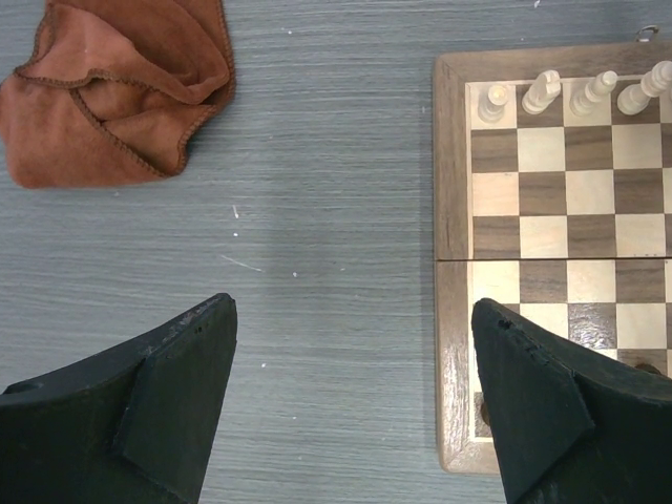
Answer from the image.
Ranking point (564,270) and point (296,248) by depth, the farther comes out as point (296,248).
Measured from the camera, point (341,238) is 34 centimeters away.
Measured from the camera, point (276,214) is 35 centimeters away.
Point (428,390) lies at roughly 33 centimeters from the camera.
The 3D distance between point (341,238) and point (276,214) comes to 5 centimeters.
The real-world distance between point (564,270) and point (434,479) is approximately 18 centimeters.
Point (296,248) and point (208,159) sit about 10 centimeters from each other.
